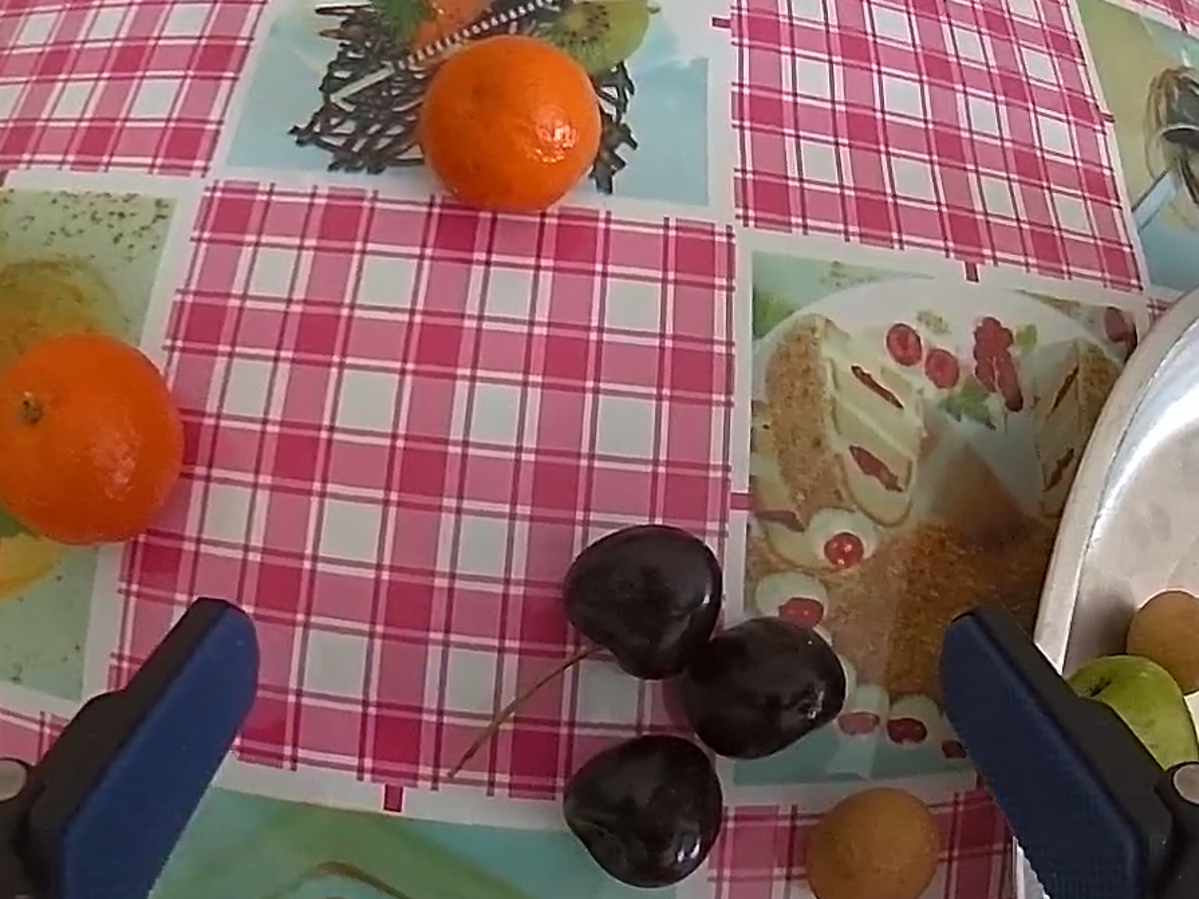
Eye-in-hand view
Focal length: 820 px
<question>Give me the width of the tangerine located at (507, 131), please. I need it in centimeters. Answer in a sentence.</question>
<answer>The real-world width of the tangerine located at (507, 131) is close to 3.6 centimeters.</answer>
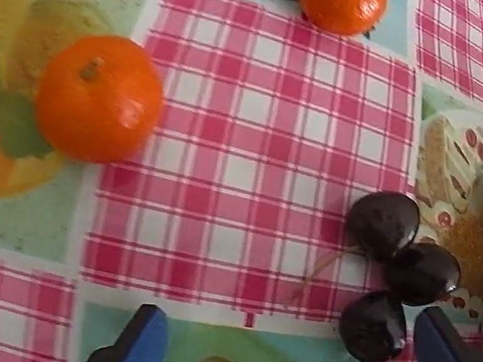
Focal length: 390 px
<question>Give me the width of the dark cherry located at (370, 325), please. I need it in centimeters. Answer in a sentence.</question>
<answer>The real-world width of the dark cherry located at (370, 325) is close to 2.4 centimeters.</answer>
